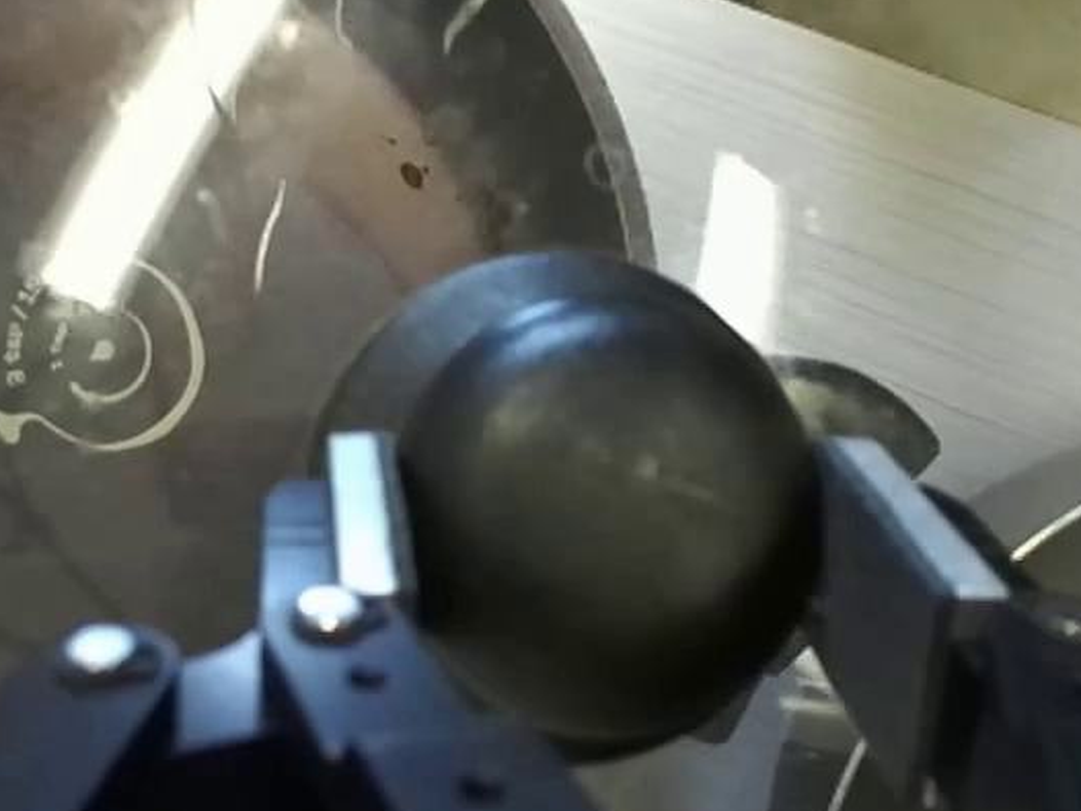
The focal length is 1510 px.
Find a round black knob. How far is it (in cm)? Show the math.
Pixel: (588, 413)
Edges: (487, 263), (704, 719)
Apparent size = sqrt((704 - 487)**2 + (719 - 263)**2) = 505 px
Physical size ~ 5.5 cm
Depth = focal length * physical size / apparent size = 1510 * 5.5 / 505 = 16.4 cm
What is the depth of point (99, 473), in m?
0.213
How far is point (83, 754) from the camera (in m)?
0.105
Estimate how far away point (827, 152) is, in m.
0.411
